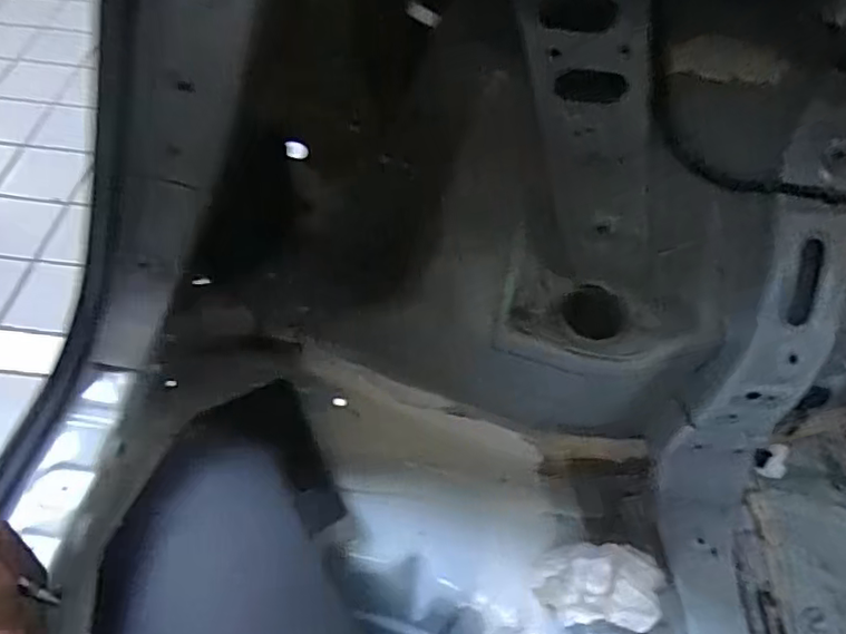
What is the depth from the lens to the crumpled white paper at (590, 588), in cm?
68.9
